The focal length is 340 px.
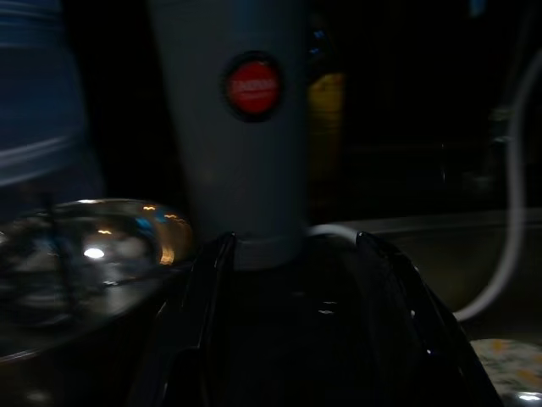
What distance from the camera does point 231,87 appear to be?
24.0cm

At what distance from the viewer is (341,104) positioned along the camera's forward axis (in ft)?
1.358

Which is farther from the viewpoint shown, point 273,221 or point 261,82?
point 273,221

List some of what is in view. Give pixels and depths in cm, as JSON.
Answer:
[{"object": "red round badge", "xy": [253, 86], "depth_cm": 24.3}]

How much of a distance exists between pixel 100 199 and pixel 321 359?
0.207 m

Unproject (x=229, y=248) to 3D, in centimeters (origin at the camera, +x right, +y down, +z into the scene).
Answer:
(-1.2, 1.3, 9.6)

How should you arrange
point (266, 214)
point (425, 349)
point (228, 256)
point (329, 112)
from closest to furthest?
point (425, 349)
point (228, 256)
point (266, 214)
point (329, 112)

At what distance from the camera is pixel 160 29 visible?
0.805ft

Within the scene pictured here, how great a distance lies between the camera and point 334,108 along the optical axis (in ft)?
1.360

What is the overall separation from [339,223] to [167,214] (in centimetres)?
23.2

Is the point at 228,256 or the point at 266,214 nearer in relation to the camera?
the point at 228,256

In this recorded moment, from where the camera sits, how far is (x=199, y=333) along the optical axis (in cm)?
6.6

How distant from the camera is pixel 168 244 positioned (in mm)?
242

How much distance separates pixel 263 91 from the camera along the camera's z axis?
24.6 cm

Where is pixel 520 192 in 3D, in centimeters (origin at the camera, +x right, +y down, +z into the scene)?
(31.6, -1.4, 42.9)

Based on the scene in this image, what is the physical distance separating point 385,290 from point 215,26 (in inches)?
8.27

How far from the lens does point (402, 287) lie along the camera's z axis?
0.252 ft

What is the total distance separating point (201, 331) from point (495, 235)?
1.618ft
